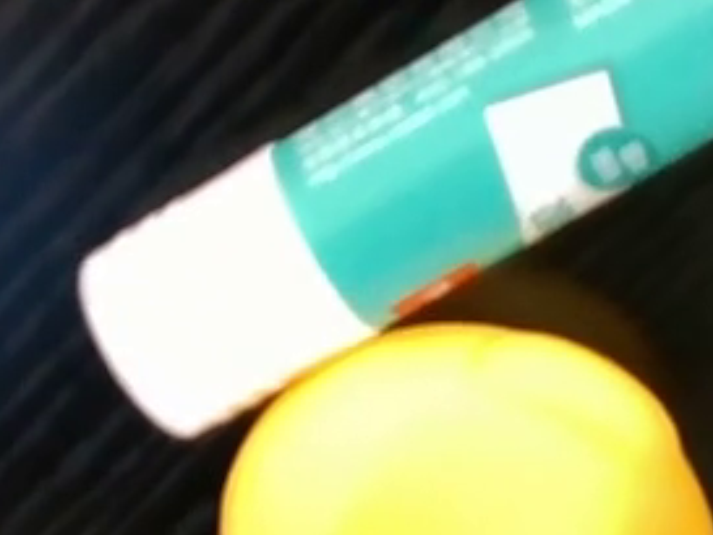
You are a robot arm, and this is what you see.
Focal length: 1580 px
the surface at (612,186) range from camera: 14.5 centimetres
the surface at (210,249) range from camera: 14.8 centimetres
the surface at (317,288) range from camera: 14.6 centimetres
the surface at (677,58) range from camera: 13.8 centimetres
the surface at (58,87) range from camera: 16.6 centimetres
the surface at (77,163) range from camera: 16.7 centimetres
